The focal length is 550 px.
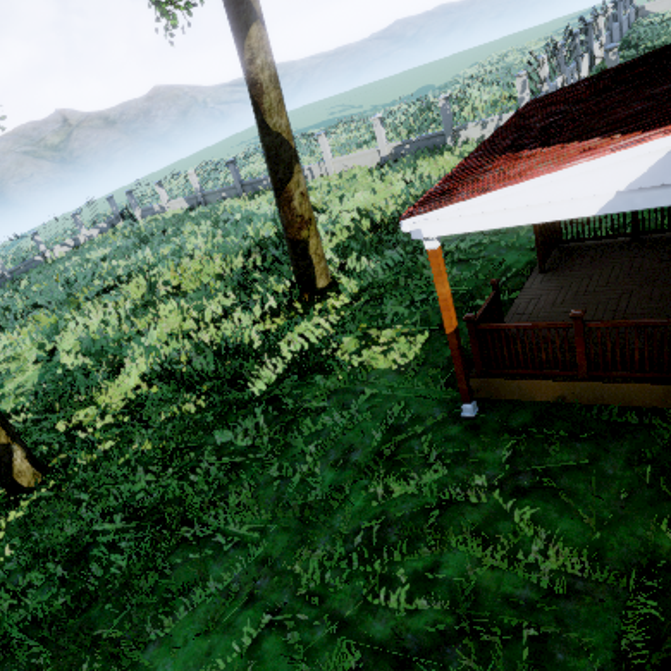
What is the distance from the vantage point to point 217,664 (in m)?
5.75

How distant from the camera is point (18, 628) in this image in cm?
710

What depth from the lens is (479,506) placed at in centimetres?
679

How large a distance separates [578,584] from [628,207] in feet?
12.7

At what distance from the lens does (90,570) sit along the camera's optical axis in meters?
7.78

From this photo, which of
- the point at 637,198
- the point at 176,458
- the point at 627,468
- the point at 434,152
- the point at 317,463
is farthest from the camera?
the point at 434,152

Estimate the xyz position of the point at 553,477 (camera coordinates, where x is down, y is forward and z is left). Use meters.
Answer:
(1.79, 6.89, -2.69)

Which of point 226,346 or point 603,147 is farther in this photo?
point 226,346

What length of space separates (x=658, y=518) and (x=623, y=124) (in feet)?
14.2

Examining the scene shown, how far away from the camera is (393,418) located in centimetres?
897

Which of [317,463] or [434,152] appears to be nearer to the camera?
[317,463]

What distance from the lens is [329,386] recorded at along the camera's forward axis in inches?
407

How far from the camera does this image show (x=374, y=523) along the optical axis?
7.01m

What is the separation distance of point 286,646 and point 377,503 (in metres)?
2.24

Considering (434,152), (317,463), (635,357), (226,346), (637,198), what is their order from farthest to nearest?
1. (434,152)
2. (226,346)
3. (317,463)
4. (635,357)
5. (637,198)

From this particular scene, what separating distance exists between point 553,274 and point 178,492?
8035 millimetres

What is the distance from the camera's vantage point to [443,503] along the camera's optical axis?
274 inches

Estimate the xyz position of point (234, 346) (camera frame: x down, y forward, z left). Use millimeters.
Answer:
(313, 13237, 2472)

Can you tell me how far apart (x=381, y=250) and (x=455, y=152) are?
10.6 meters

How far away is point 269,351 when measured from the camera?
41.1ft

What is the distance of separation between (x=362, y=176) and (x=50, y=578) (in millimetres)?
22359

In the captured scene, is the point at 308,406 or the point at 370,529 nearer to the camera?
the point at 370,529

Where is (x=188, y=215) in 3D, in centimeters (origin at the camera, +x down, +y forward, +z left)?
(-706, 3358, 897)
